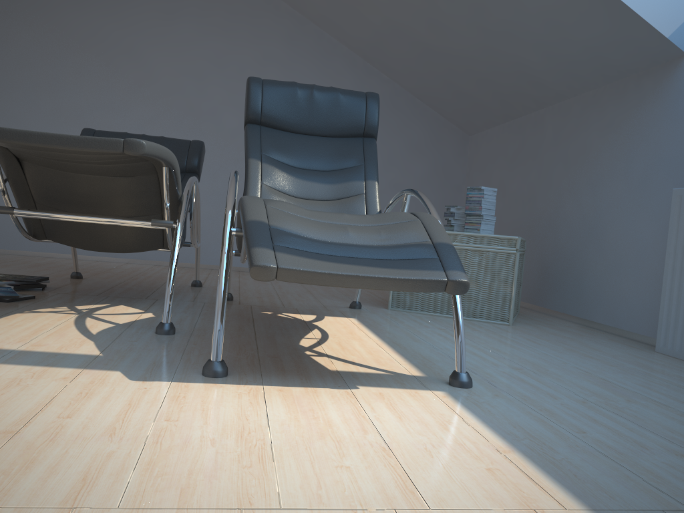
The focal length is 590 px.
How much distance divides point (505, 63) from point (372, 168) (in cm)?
172

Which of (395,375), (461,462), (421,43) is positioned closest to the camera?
(461,462)

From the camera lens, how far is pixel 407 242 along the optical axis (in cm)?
189

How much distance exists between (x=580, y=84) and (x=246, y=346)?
291 centimetres

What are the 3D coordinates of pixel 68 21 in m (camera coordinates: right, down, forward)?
(-2.39, -2.06, 5.17)

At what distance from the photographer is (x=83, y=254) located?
530 centimetres

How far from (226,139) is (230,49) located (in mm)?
819

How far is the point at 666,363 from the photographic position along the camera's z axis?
2.59 meters

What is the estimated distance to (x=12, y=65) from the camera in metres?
5.12

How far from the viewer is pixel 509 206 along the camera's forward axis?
486 cm

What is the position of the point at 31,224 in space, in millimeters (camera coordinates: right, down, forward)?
(-1430, -149, 2724)

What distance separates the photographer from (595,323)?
142 inches

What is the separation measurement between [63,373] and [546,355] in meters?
1.89

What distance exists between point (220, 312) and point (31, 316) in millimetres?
1083

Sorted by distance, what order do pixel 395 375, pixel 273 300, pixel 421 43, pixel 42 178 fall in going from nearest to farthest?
1. pixel 395 375
2. pixel 42 178
3. pixel 273 300
4. pixel 421 43

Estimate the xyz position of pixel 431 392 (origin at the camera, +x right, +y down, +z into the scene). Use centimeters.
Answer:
(26, 40, 175)

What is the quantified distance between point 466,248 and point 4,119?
417 centimetres

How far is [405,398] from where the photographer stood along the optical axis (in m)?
1.66

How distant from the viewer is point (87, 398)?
142cm

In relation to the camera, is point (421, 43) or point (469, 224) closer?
point (469, 224)

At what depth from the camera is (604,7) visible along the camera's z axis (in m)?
3.05

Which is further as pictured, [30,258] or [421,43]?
[30,258]

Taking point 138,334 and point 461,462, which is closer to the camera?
point 461,462
